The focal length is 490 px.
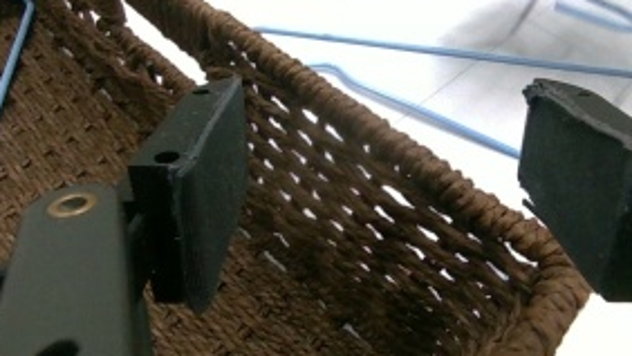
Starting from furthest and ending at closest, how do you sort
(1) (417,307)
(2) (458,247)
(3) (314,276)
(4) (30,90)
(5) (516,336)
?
(4) (30,90)
(3) (314,276)
(1) (417,307)
(2) (458,247)
(5) (516,336)

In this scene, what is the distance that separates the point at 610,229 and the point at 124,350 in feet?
0.25

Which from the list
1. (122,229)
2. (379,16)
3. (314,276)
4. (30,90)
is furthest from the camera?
(379,16)

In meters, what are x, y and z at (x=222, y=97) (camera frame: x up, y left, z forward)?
(0.017, 0.019, 0.101)

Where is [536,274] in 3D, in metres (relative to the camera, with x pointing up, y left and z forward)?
(-0.024, -0.055, 0.119)

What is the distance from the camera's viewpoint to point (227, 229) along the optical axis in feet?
0.32

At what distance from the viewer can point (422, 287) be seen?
0.16 m

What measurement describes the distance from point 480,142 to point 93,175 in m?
0.23

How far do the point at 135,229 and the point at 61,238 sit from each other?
0.036 feet

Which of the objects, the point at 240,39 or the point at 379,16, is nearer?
the point at 240,39

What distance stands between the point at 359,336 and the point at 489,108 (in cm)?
18.2

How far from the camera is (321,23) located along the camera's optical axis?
36.3cm

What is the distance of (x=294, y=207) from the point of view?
0.647 ft

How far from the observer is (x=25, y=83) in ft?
0.99

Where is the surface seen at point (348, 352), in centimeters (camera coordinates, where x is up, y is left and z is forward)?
(-7.6, -1.5, 21.5)

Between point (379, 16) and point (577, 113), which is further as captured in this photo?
point (379, 16)

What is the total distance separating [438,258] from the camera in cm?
14.8

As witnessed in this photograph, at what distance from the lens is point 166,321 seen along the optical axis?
0.22m

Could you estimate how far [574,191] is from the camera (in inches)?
3.56

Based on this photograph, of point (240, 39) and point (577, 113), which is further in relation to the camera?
point (240, 39)

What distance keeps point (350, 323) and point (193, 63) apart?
0.20 m

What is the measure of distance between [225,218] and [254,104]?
97 millimetres

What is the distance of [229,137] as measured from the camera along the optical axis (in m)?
0.10
